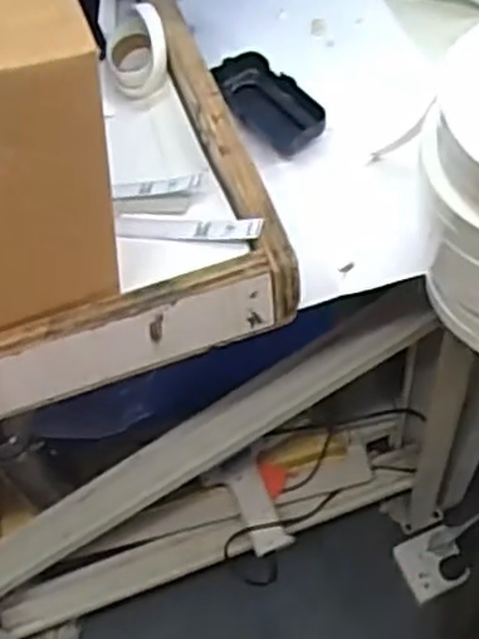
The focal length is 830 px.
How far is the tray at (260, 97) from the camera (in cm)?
66.4
